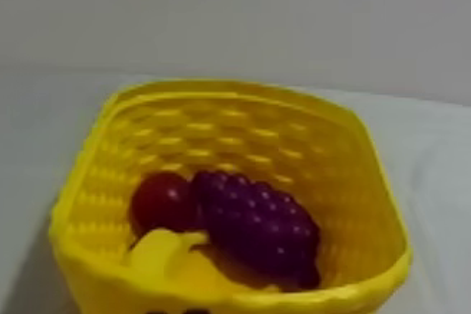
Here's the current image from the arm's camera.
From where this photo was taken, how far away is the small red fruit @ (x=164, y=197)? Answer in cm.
40.4 cm
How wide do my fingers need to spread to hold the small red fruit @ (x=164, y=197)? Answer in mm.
47 mm
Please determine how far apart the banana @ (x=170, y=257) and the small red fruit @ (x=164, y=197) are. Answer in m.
0.047 m
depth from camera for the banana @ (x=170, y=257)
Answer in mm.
382 mm
